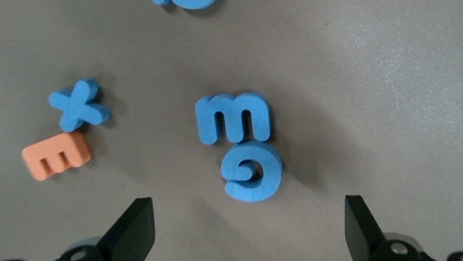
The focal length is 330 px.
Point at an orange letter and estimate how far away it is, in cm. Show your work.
Position in the image: (56, 159)
Edge pixels: (27, 166), (87, 143)
Size in pixels = sqrt((87 - 27)^2 + (166 - 143)^2) = 64 px
True size: about 3.4 cm
Depth = focal length * true size / size in pixels = 330 * 3.4 / 64 = 17.5 cm
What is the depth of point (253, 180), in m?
0.175
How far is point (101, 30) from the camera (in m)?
0.166
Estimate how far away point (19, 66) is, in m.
0.172
